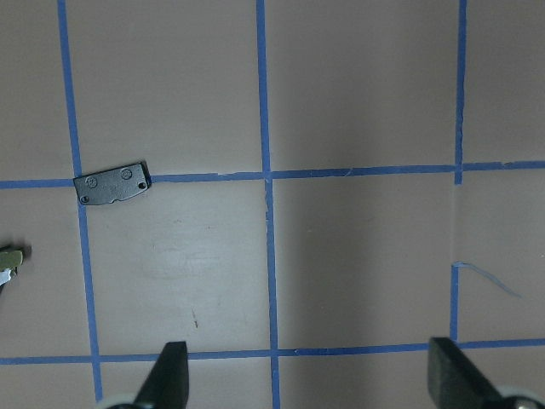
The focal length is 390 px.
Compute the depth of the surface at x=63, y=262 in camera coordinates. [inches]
20.4 inches.
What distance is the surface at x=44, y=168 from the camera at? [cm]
50.3 centimetres.
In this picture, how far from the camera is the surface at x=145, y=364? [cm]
53.7 centimetres.
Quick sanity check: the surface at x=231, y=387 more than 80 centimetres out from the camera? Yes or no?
No.
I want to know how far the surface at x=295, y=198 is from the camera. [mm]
509 millimetres.
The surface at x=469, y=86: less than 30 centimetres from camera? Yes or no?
No.
